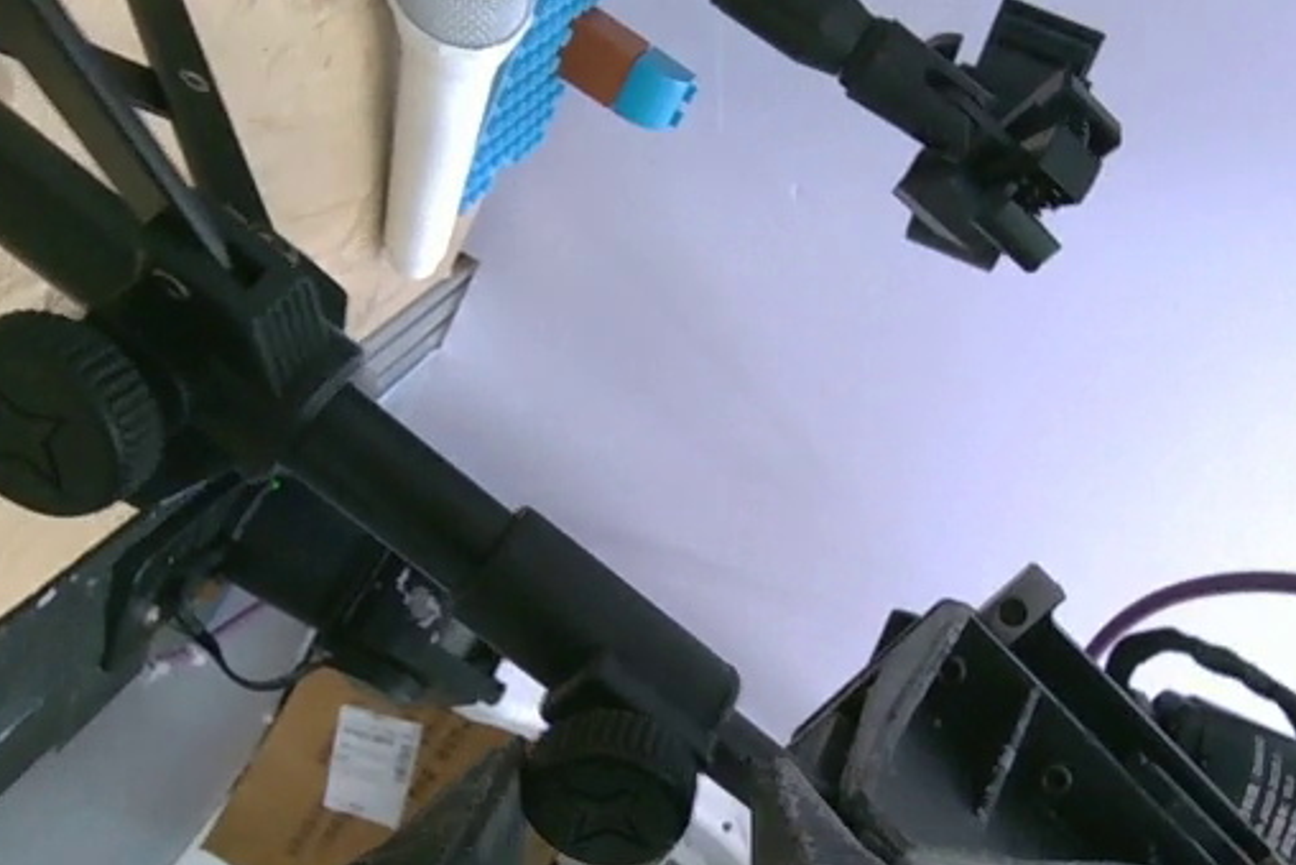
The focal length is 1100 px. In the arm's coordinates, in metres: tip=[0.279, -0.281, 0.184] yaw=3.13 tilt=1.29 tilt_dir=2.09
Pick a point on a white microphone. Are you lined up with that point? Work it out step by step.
White microphone: at (475, 14)
Spot straight below the gripper: (556, 709)
Gap right in the picture ~ 0.099 m, after correcting for the viewing angle (in raw pixels, the point is left of the landing spot)
Gap up in the picture ~ -0.260 m, after correcting for the viewing angle (in raw pixels, the point is above the landing spot)
Picture right, in the arm's axes = (cos(yaw), sin(yaw)) = (cos(3.13), sin(3.13)) = (-1.000, 0.012)
Picture up, in the arm's axes = (-sin(yaw), cos(yaw)) = (-0.012, -1.000)
Move = gap right * picture right + gap up * picture up = 0.099 * (-1.000, 0.012) + (-0.260) * (-0.012, -1.000) = (-0.096, 0.261) m
New position = tip + move = (0.279, -0.281) + (-0.096, 0.261) = (0.183, -0.020) m
Distance to move = sqrt((-0.096)**2 + 0.261**2) = 0.278 m
Lined up (within 0.02 m)? 0.278 >= 0.02, so no
